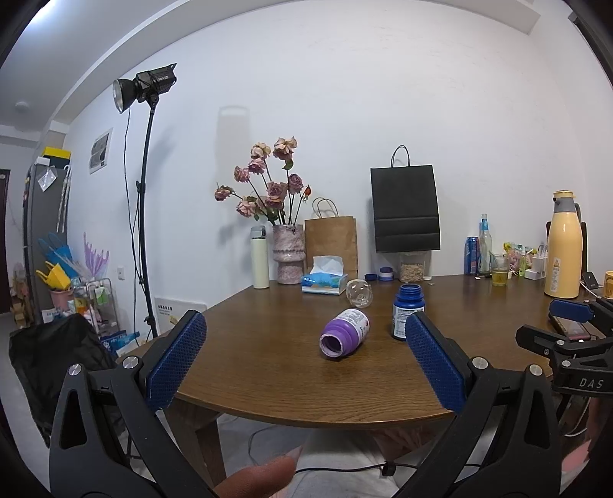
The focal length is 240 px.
Prompt: distance from the surface at (110, 222) to the tissue box near (325, 284)?
Response: 1597mm

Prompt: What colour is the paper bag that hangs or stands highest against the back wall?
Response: Black

Prompt: Along the viewing direction, how far away is the table near (268, 383)?
Response: 285mm

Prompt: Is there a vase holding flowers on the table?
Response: Yes, a vase of flowers stands on the table.

Prompt: hey which is further back, the surface at (231, 209) or the tissue box near (325, 284)
Response: the surface at (231, 209)

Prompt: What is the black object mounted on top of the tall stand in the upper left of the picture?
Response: It is a studio-style lamp.

Prompt: Along the viewing direction, how far away is the purple bottle near (345, 333)?
Response: 340mm

